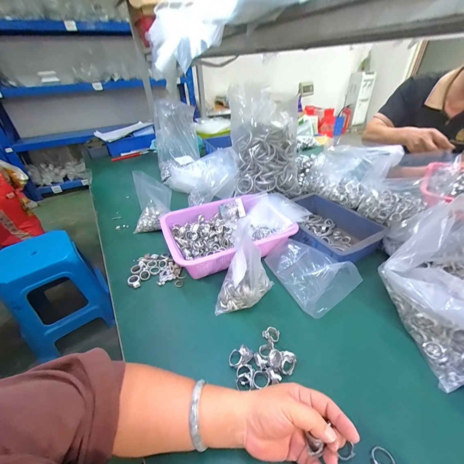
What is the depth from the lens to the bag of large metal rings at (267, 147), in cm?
70.8
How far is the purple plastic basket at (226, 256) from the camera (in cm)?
58.6
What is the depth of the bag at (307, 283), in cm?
48.1
